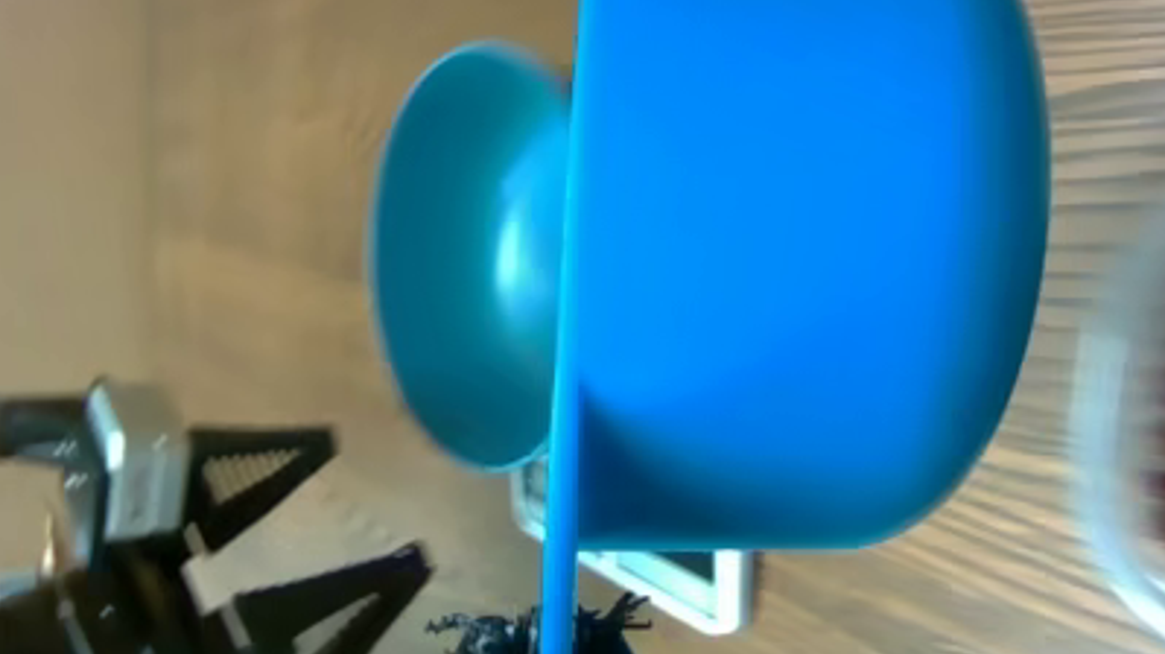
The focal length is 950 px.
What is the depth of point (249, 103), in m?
0.819
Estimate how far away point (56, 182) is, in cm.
98.1
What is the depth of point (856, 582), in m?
0.361
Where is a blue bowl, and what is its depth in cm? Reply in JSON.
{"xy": [471, 185], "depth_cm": 44.4}
